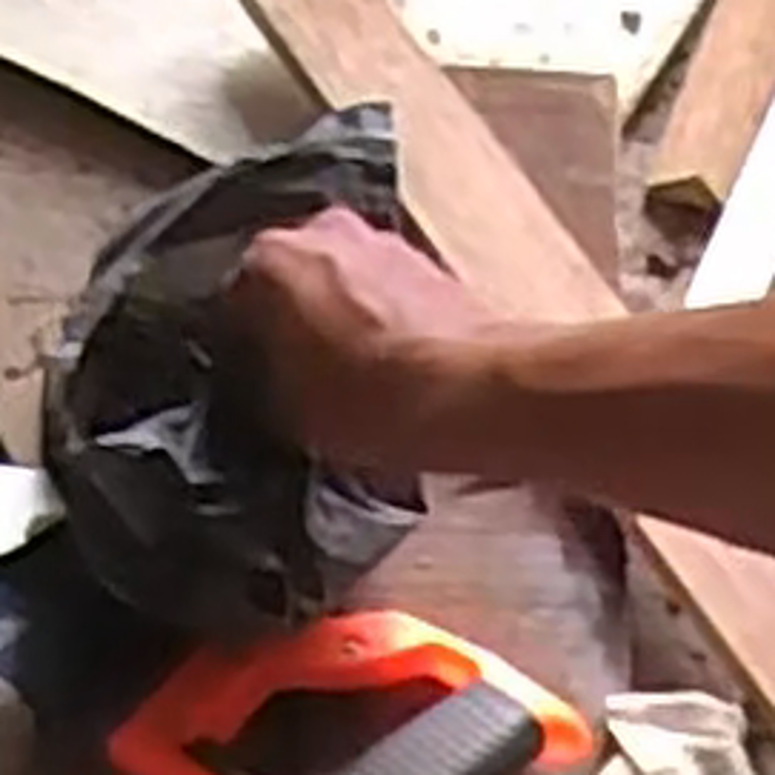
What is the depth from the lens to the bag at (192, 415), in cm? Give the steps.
Opposite edges: (242, 156), (242, 641)
Actual size parallel to the image plane ≈ 16.7 cm
Apparent size = 641 - 156 = 485 px
Focal length ≈ 2050 px
Depth = focal length · actual size / apparent size = 2050 · 16.7 / 485 = 70.6 cm
